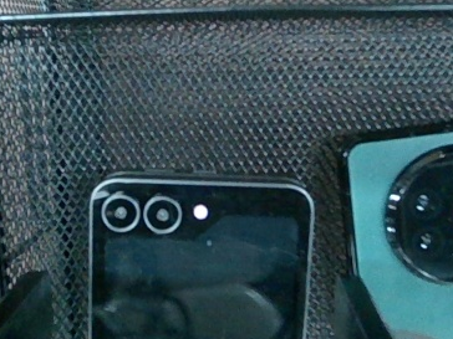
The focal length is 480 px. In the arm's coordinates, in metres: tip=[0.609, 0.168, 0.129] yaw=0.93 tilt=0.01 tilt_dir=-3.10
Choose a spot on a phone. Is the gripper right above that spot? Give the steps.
Phone: pixel (199, 257)
Going straight down, the gripper lands at: (197, 286)
Error right in the image ≈ 0.001 m
Error up in the image ≈ 0.012 m
Image right, in the arm's axes = (cos(yaw), sin(yaw)) = (cos(0.93), sin(0.93)) = (0.598, 0.802)
Image up, in the arm's axes = (-sin(yaw), cos(yaw)) = (-0.802, 0.598)
Move = error right × image right + error up × image up = 0.001 × (0.598, 0.802) + 0.012 × (-0.802, 0.598) = (-0.009, 0.008) m
Goal = tip + move = (0.609, 0.168) + (-0.009, 0.008) = (0.600, 0.176) m
Length of the move = √((-0.009)² + 0.008²) = 0.012 m
Lined up (within 0.02 m)? 0.012 < 0.02, so yes
